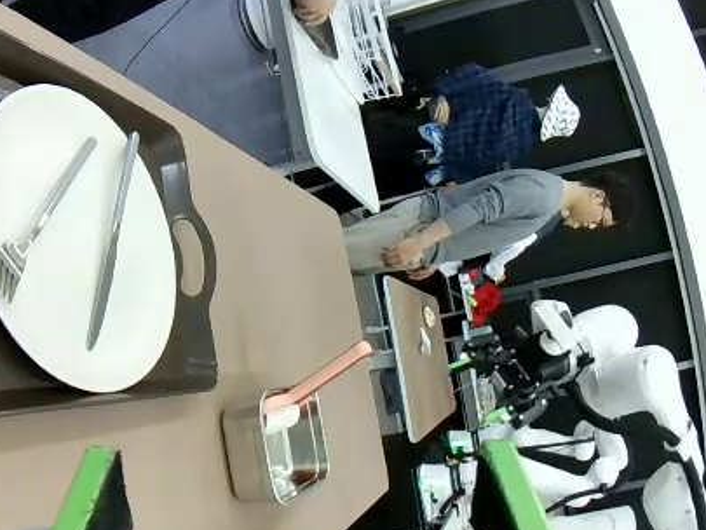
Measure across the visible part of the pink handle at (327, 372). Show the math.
Real size ≈ 10.8 cm
Opposite edges: (291, 398), (369, 345)
Apparent size = √((369 - 291)² + (398 - 345)²) = 94 px
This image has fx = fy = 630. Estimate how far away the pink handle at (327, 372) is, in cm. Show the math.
Depth = focal length × real size / apparent size = 630 × 10.8 / 94 = 72.4 cm
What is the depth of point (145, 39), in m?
2.215
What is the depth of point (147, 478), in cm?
53.0
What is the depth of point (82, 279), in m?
0.497
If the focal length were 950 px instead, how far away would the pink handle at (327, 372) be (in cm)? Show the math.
Depth = focal length × real size / apparent size = 950 × 10.8 / 94 = 109.1 cm
